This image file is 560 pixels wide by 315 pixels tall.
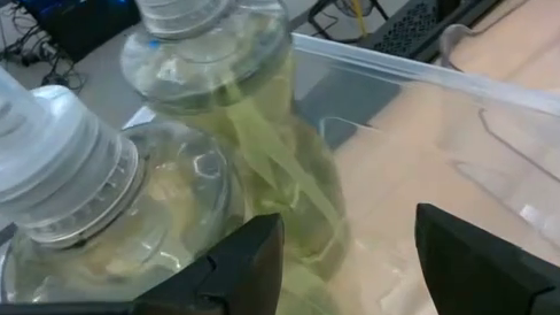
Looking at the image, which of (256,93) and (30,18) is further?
(30,18)

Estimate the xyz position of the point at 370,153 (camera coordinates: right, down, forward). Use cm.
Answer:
(7.6, -0.3, 30.9)

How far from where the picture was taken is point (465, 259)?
74mm

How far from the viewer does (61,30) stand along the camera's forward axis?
1.918 m

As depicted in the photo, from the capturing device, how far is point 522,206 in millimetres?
252

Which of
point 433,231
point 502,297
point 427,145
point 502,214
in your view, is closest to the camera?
point 502,297

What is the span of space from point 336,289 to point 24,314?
242 millimetres

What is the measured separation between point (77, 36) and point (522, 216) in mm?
2200

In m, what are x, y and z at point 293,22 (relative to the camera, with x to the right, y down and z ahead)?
(0.065, -0.641, 1.757)

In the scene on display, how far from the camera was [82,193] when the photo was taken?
96 millimetres

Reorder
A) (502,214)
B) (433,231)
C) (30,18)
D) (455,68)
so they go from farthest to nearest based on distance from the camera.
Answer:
(30,18)
(455,68)
(502,214)
(433,231)

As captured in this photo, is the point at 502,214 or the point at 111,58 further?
the point at 111,58

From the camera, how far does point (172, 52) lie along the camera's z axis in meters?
0.117

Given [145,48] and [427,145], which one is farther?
[427,145]

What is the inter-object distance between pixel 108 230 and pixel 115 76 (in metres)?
1.963

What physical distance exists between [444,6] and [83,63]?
6.551ft

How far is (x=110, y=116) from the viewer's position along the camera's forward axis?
1.715 m

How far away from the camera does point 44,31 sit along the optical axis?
1.919 meters

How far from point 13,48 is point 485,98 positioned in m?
2.537

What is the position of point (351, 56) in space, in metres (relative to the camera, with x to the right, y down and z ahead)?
(0.035, -0.049, 0.177)

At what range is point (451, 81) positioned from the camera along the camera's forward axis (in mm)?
158

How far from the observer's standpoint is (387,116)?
0.327 m

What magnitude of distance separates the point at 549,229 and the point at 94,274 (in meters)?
0.271
